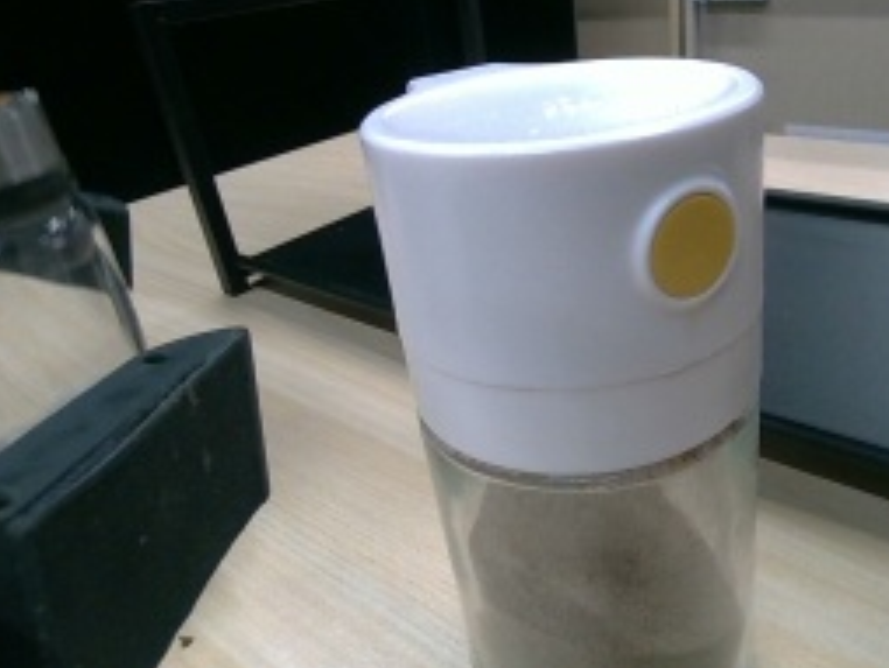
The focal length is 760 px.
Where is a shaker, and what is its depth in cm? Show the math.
Location: (603, 582)
Endpoints: (418, 389), (757, 389)
Apparent size = 757 - 418 = 339 px
Physical size ≈ 5.4 cm
Depth = focal length · physical size / apparent size = 760 · 5.4 / 339 = 12.1 cm
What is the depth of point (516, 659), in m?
0.142
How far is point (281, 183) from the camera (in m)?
0.528
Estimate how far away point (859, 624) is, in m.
0.175
